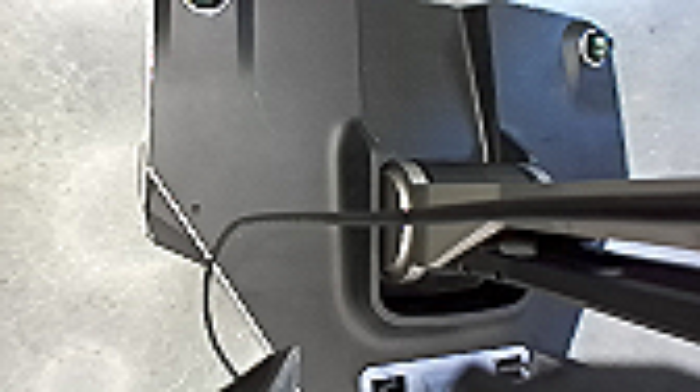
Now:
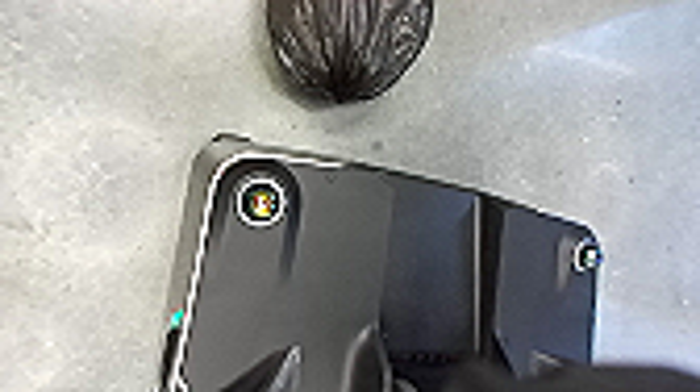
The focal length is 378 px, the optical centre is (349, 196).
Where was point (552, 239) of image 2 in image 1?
[550, 34]
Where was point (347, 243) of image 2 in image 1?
[310, 33]
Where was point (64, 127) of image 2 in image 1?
[36, 31]
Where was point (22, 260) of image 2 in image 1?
[21, 166]
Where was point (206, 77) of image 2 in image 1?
out of view
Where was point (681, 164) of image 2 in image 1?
out of view
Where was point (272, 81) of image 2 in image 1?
out of view
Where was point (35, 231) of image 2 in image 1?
[28, 136]
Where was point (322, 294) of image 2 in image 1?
[291, 84]
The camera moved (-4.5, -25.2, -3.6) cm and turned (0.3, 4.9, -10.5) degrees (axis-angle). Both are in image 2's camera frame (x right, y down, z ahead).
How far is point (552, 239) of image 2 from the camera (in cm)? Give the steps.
Same point in image 1: (550, 34)
Lens distortion: small
Corrected for the turn = (550, 34) rotated by (-0.3, -4.9, 10.5) degrees = (534, 78)
Parallax in y = 78 - 239 = -161 px
Pixels from centre = 78 - 196 = -118 px
Depth = (focal length × move down - pixels from centre × move ahead) / parallax = (378 × (-25.2) - (-118) × (-3.6)) / (-161) = (-9525.6 - 424.8) / (-161) = -9950.4 / (-161) = 61.8 cm
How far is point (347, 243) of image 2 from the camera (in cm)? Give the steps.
Same point in image 1: (310, 33)
Lens distortion: small
Corrected for the turn = (310, 33) rotated by (-0.3, -4.9, 10.5) degrees = (308, 26)
Parallax in y = 26 - 243 = -217 px
Pixels from centre = 26 - 196 = -170 px
Depth = (focal length × move down - pixels from centre × move ahead) / parallax = (378 × (-25.2) - (-170) × (-3.6)) / (-217) = (-9525.6 - 612) / (-217) = -10137.6 / (-217) = 46.7 cm
